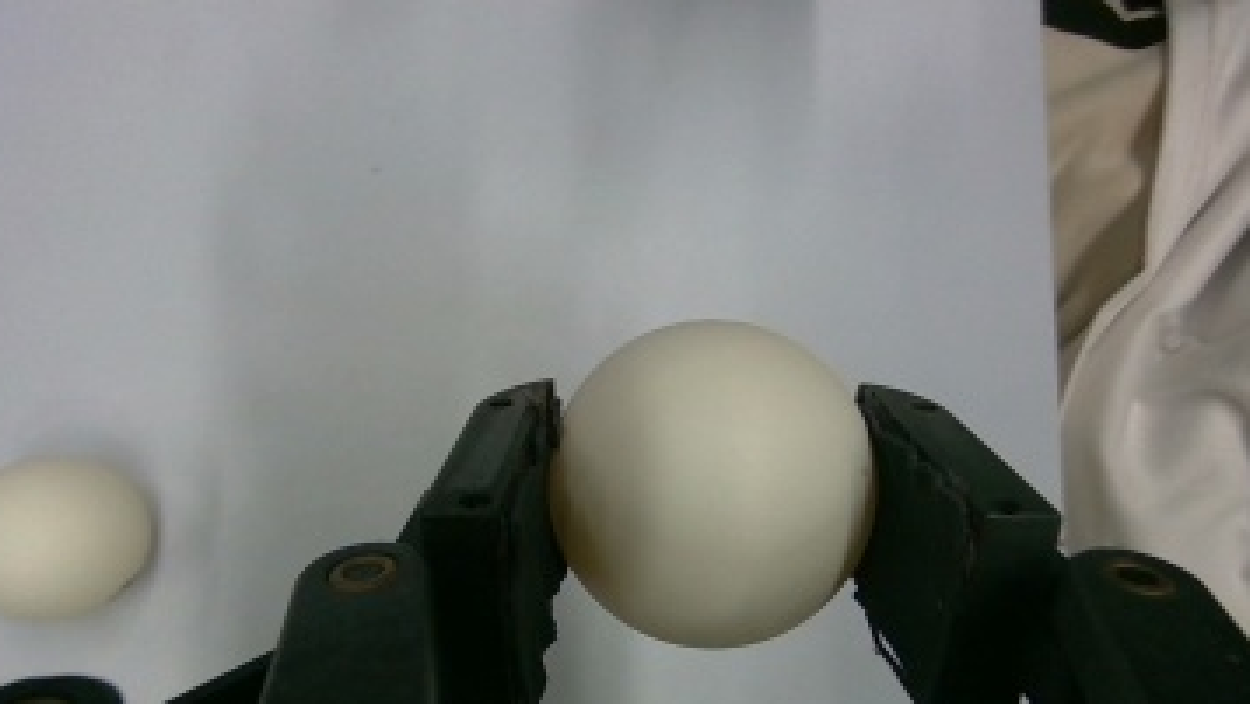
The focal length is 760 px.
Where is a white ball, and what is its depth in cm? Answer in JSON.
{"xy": [712, 471], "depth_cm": 7.1}
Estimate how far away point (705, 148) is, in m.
0.215
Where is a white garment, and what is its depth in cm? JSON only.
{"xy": [1220, 397], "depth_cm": 23.6}
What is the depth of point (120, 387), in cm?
20.7
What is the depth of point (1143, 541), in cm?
23.4
